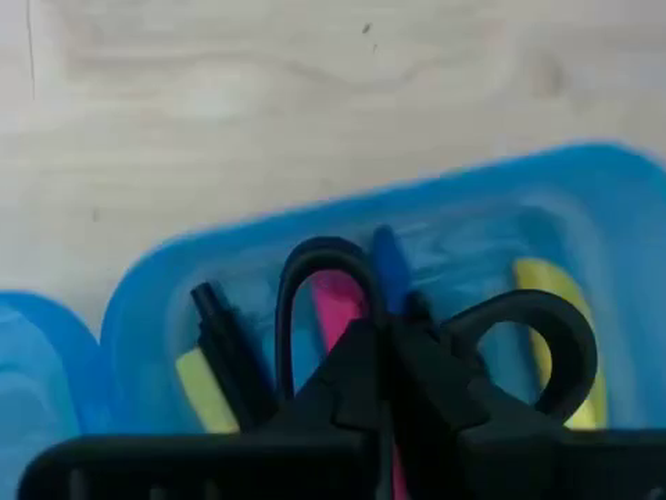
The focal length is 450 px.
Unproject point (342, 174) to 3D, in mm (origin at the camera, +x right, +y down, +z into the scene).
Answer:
(3, -21, 126)

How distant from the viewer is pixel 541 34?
131 mm

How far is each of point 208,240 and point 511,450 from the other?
9.8cm

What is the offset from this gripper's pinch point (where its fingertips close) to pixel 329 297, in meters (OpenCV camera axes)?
(-0.011, -0.007, 0.014)

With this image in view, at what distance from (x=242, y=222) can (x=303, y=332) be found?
3.6cm

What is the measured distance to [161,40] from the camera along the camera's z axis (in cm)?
12.6

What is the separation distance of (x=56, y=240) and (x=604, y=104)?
160 mm

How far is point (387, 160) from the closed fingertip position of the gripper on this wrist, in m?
0.05

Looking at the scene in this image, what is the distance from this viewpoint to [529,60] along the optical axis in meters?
0.13

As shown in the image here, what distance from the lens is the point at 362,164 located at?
0.416 feet

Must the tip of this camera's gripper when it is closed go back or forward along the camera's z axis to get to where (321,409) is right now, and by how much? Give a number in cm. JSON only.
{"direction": "back", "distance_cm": 4.5}

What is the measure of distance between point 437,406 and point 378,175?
0.246ft

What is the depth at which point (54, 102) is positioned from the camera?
124mm

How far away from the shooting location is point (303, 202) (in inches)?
4.96

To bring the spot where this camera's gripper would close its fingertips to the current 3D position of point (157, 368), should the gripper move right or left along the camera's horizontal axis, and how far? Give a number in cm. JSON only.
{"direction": "left", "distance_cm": 5.9}

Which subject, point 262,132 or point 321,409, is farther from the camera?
point 262,132

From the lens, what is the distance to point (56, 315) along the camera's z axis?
0.395ft

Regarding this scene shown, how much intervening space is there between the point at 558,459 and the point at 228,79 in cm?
12.1

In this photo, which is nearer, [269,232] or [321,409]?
[321,409]

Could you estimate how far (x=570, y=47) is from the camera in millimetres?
131

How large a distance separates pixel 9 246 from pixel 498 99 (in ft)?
0.47

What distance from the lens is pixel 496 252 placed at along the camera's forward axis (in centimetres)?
13.3

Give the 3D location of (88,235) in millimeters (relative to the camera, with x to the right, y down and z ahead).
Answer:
(-67, -4, 123)

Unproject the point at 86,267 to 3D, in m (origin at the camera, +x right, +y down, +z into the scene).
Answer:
(-0.067, 0.005, 0.122)

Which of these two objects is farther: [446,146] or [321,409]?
[446,146]
